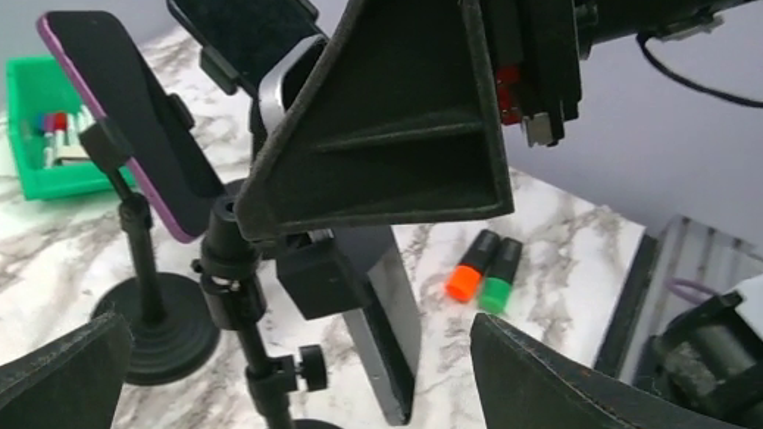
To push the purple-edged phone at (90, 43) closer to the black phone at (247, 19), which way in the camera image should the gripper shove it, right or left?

right

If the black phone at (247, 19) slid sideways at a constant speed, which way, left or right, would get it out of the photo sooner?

left

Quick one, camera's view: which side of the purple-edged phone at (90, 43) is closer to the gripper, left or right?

right

